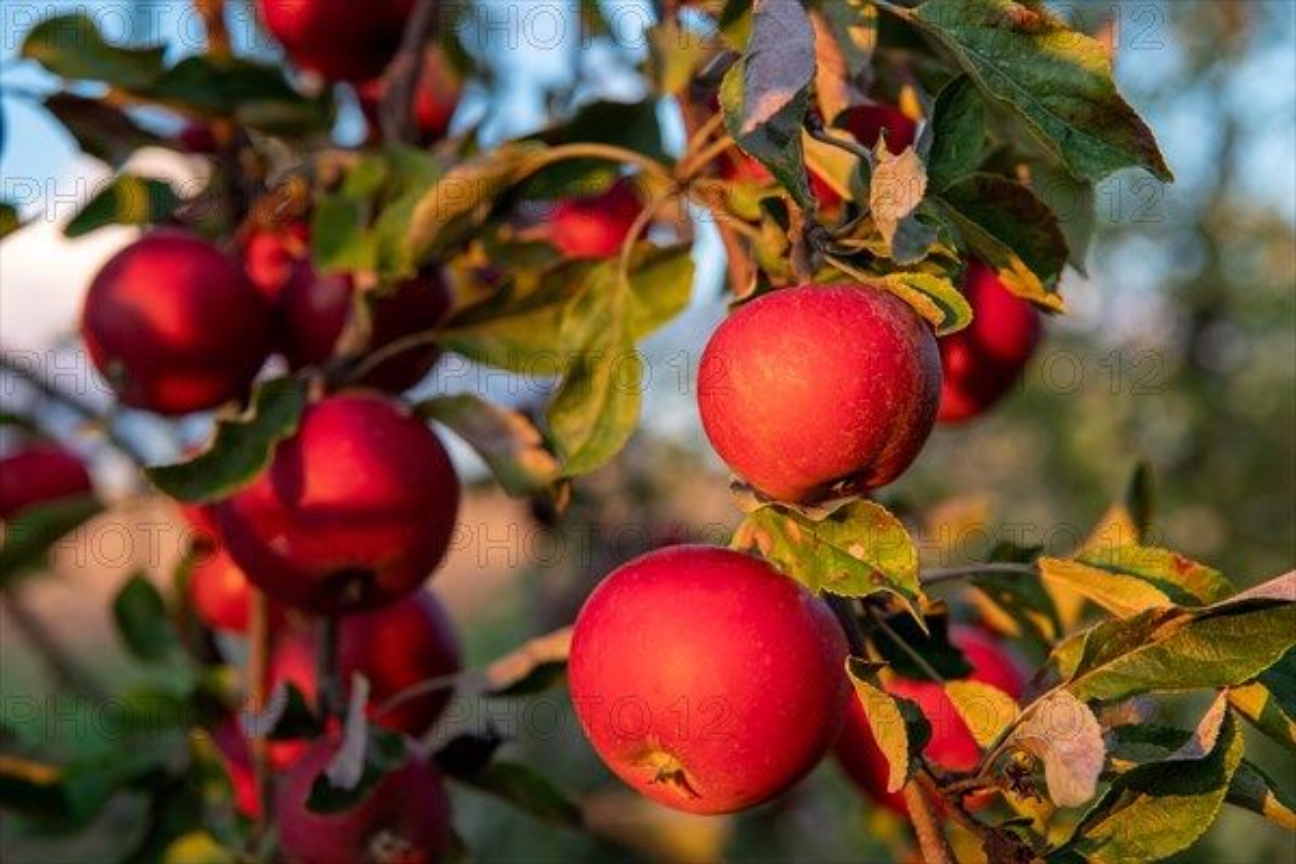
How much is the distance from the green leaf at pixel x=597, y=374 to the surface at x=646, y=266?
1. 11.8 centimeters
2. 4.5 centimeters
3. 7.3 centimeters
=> 2.
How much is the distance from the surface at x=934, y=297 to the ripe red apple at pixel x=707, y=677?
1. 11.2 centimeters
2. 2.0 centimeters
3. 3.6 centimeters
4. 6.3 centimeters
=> 1.
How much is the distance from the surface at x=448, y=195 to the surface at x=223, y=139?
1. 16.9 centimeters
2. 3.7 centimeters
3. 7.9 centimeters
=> 1.
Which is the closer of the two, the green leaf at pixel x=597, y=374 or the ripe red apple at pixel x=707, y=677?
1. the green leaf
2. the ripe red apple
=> 2.
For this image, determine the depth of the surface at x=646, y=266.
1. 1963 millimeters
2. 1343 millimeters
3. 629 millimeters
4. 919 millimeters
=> 3.
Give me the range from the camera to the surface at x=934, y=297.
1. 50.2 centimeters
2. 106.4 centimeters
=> 1.
